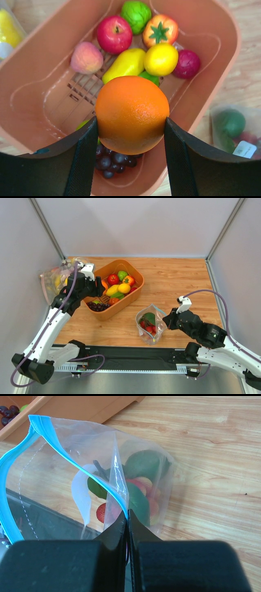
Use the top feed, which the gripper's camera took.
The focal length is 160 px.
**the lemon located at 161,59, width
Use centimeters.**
About 6.7 centimeters

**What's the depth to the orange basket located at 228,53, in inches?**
About 11.3 inches

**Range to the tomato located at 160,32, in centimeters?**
About 34.2 centimeters

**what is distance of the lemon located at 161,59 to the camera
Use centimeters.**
About 30.7 centimeters

